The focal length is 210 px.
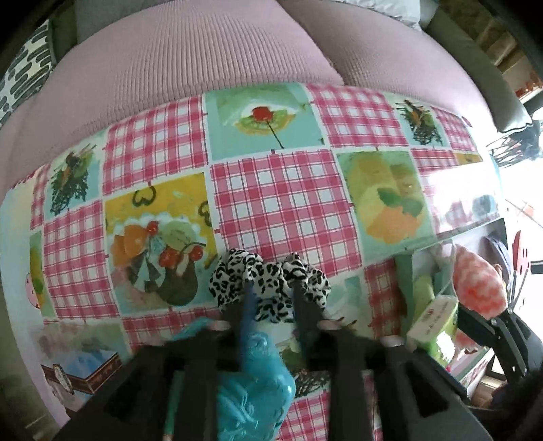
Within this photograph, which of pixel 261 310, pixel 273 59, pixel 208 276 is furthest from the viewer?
pixel 273 59

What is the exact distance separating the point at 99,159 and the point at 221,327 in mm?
227

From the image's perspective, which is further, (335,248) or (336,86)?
(336,86)

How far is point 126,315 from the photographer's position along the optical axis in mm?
155

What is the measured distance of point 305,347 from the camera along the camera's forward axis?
0.255ft

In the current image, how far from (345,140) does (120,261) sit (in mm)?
258

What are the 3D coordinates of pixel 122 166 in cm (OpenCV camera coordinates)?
(-15.4, -7.0, 16.9)

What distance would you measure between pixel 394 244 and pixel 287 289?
0.130 metres

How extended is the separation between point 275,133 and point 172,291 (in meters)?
0.176

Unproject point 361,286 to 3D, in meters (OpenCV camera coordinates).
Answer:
(0.088, 0.051, 0.182)

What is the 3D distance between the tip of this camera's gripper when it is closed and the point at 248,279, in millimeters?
22

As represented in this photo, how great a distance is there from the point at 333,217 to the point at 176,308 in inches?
6.47

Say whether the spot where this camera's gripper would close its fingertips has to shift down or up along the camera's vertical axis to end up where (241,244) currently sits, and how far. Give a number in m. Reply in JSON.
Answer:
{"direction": "up", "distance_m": 0.026}

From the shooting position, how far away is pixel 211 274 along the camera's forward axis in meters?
0.167

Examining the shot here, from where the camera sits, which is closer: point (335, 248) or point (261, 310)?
point (261, 310)

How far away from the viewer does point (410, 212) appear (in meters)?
0.198

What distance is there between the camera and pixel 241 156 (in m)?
0.183

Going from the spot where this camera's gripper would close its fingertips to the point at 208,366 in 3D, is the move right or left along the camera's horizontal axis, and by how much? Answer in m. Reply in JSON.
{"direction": "left", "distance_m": 0.022}

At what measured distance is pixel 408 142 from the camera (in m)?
0.210

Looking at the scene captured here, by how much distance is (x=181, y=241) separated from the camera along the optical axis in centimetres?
17.0

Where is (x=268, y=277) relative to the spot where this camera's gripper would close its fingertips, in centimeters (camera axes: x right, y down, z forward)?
(-0.1, -0.4, 1.6)

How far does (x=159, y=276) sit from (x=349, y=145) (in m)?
0.227

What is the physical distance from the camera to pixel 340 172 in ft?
0.632

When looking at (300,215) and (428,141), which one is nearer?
(300,215)

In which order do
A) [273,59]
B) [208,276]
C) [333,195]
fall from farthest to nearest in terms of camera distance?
[273,59], [333,195], [208,276]

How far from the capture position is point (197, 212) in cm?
17.4

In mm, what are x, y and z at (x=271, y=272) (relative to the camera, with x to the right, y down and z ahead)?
(1, 28, 147)
